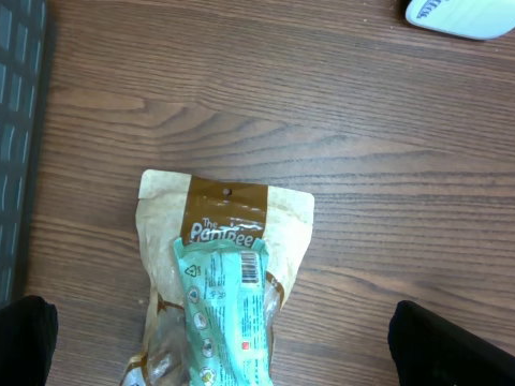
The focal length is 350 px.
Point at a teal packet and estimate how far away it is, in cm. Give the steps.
Location: (223, 267)
Opposite edges: (185, 312), (263, 310)
Apparent size = sqrt((263 - 185)**2 + (312 - 310)**2) = 78 px
Actual size ~ 6.0 cm
Distance = focal length * actual size / apparent size = 350 * 6.0 / 78 = 26.9 cm
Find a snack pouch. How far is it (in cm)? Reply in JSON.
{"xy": [229, 219], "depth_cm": 29.1}
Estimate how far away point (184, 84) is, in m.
0.318
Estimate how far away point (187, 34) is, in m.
0.319
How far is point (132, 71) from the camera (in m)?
0.319
